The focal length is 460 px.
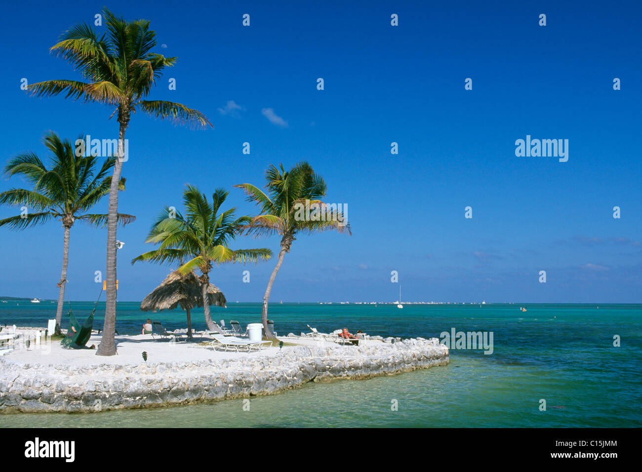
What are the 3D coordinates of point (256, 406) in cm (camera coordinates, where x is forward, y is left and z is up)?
(1157, 163, -429)

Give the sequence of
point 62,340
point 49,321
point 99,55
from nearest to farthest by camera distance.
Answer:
1. point 99,55
2. point 62,340
3. point 49,321

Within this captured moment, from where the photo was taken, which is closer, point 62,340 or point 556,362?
point 62,340

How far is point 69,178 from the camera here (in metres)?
19.5

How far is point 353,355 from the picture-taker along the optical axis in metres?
16.5

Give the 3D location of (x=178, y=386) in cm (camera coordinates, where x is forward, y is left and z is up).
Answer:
(1125, 348, -367)

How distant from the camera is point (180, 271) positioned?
1825 cm

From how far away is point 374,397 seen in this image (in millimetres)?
13234

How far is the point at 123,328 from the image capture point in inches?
1529

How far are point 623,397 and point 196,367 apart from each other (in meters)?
13.1

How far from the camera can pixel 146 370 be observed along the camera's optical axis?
451 inches

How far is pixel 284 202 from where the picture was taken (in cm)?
2000

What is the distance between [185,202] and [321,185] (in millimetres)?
6204

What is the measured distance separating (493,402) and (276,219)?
1047 centimetres

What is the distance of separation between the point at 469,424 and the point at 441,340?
76.6ft

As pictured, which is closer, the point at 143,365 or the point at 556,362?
the point at 143,365

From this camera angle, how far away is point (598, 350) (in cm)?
2808

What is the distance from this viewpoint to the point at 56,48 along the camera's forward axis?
41.9 ft

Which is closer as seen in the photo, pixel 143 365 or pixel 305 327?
pixel 143 365

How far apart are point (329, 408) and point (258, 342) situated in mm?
4823

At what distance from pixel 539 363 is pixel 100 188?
21463 millimetres

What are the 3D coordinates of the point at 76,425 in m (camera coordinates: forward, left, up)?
(9.47, 5.03, -3.90)

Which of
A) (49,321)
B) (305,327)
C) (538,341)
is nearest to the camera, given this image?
(49,321)
